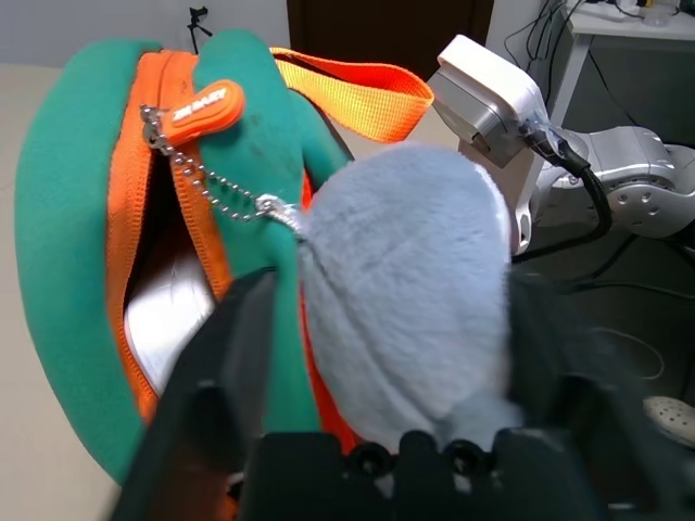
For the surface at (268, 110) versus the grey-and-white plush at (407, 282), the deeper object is the surface at (268, 110).
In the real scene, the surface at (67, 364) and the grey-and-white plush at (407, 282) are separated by 9 centimetres, point to point.
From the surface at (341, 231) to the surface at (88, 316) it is 7 centimetres.
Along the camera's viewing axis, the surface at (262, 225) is 11 centimetres out.
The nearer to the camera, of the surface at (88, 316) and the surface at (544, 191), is the surface at (88, 316).
